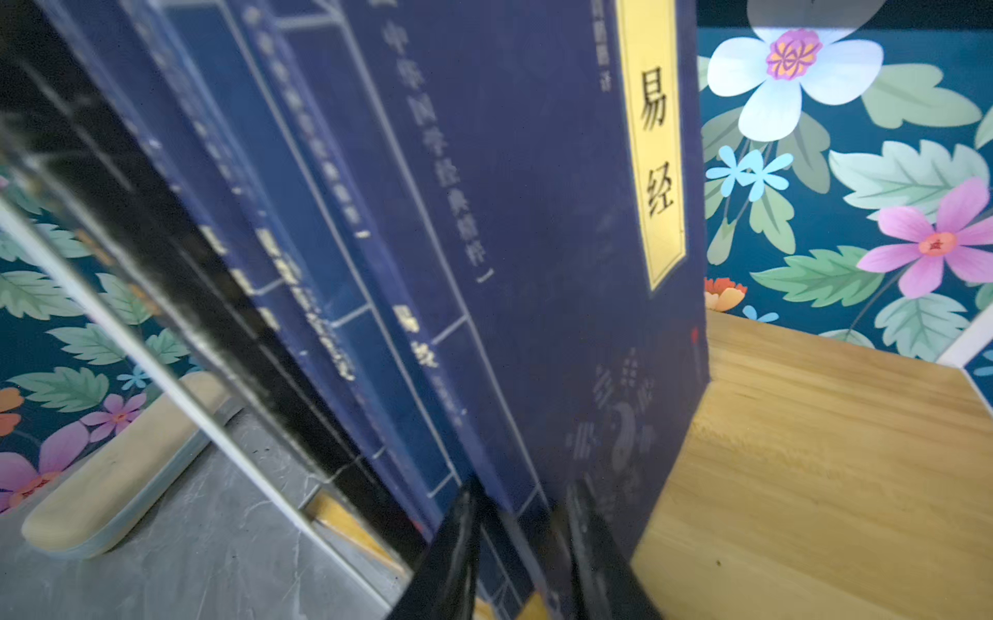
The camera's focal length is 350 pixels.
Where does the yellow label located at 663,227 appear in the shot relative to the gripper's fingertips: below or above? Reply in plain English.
The yellow label located at 663,227 appears above the gripper's fingertips in the shot.
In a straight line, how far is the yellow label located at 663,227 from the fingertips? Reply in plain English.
Approximately 0.100 m.
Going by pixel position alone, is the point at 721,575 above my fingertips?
No.
